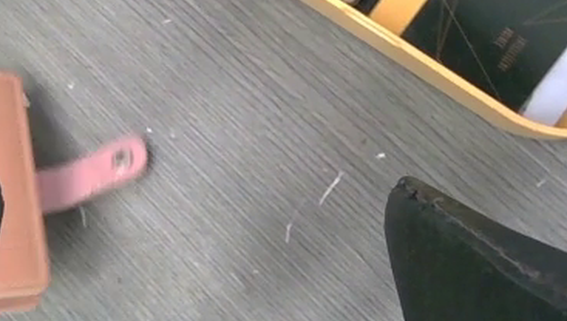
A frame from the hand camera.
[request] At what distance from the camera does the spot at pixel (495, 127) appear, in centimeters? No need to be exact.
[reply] Roughly 28 cm from the viewpoint.
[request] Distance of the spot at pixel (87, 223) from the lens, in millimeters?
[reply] Around 304 mm.
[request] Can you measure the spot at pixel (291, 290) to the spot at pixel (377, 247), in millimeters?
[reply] The distance is about 41 mm.
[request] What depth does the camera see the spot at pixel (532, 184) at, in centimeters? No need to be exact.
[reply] Depth: 28 cm.
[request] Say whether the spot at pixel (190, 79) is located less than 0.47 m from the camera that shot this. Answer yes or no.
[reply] yes
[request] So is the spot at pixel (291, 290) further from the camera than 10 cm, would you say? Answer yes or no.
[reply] yes
